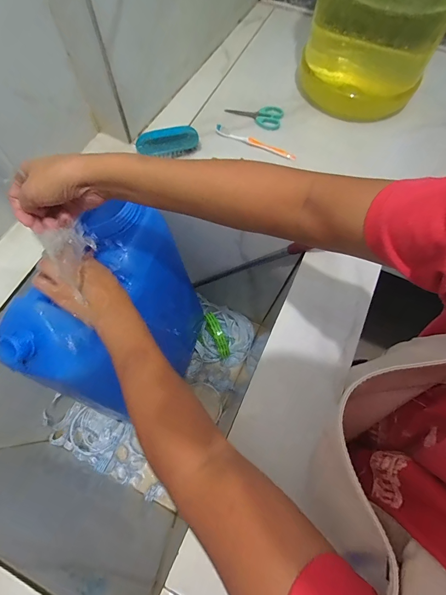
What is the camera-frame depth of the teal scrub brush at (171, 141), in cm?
62.0
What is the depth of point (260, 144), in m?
0.642
